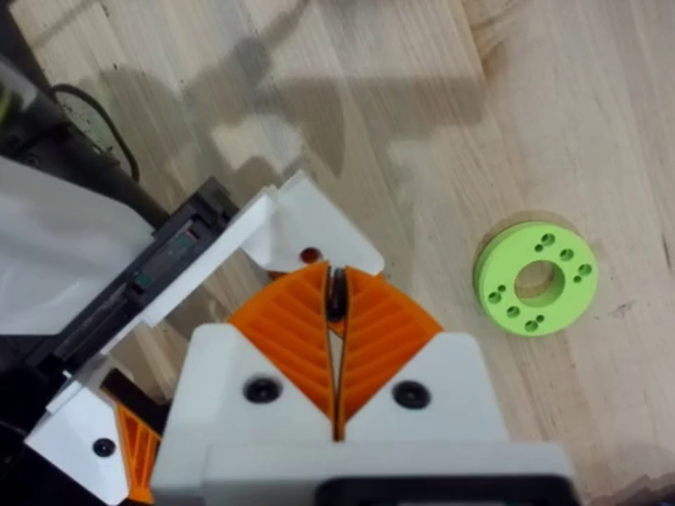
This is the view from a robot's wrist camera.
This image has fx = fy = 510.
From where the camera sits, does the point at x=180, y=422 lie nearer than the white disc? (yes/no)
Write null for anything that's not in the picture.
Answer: null
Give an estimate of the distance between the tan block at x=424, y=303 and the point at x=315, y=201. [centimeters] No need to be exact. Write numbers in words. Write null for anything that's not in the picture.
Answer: null
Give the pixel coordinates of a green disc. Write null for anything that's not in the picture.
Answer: x=535, y=280
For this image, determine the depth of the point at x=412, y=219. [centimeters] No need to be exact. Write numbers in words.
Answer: Thirty-nine centimetres.
